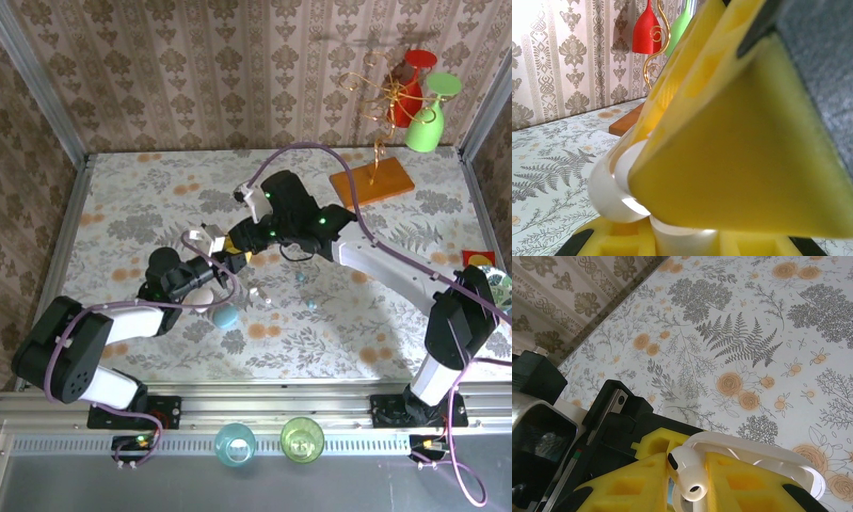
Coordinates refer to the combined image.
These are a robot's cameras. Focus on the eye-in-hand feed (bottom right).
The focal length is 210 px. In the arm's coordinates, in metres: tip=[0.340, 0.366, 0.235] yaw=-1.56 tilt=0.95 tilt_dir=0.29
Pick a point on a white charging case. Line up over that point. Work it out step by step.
White charging case: at (762, 461)
Where the gripper would land: (686, 463)
Gap right in the image ≈ 0.032 m
Gap up in the image ≈ 0.000 m
Image right, in the arm's axes = (cos(yaw), sin(yaw)) = (cos(-1.56), sin(-1.56)) = (0.011, -1.000)
Image up, in the arm's axes = (-sin(yaw), cos(yaw)) = (1.000, 0.011)
Move = gap right · image right + gap up · image up = 0.032 · (0.011, -1.000) + 0.000 · (1.000, 0.011) = (0.000, -0.032) m
Target = tip + move = (0.340, 0.366) + (0.000, -0.032) = (0.340, 0.334) m
Distance to move = √(0.000² + (-0.032)²) = 0.032 m
Lined up already (within 0.02 m)? 0.032 ≥ 0.02, so no
